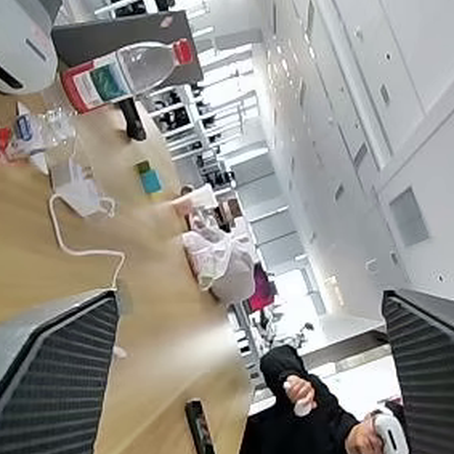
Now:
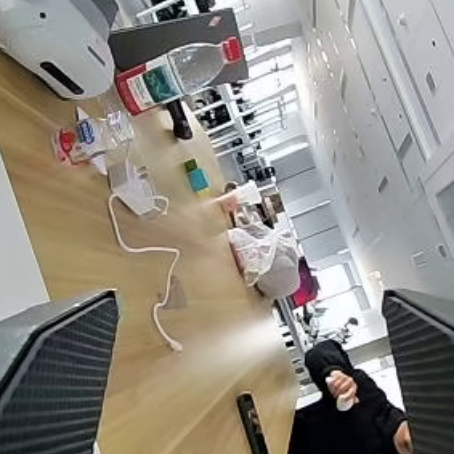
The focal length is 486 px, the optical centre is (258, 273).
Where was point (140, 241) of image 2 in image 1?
[83, 243]
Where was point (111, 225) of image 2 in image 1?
[51, 226]
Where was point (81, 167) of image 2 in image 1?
[18, 165]
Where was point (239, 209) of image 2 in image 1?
[195, 212]
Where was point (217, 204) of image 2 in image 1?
[171, 207]
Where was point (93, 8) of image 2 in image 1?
[34, 1]
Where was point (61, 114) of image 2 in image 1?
out of view
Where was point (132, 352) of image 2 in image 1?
hidden
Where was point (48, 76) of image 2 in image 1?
out of view
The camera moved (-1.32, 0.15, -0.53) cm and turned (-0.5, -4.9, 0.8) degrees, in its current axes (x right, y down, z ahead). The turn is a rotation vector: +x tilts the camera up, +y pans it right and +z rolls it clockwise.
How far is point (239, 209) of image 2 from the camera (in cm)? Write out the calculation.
Same point in image 1: (195, 212)
Lens distortion: small
Corrected for the turn = (195, 212) rotated by (0.5, 4.9, -0.8) degrees = (236, 209)
Disparity in x = 236 − 239 = -3 px, too small to triangulate
Estimated depth ≈ 156.4 cm
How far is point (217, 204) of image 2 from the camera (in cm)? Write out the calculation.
Same point in image 1: (171, 207)
Lens distortion: small
Corrected for the turn = (171, 207) rotated by (0.5, 4.9, -0.8) degrees = (212, 204)
Disparity in x = 212 − 217 = -5 px, too small to triangulate
Estimated depth ≈ 136.9 cm
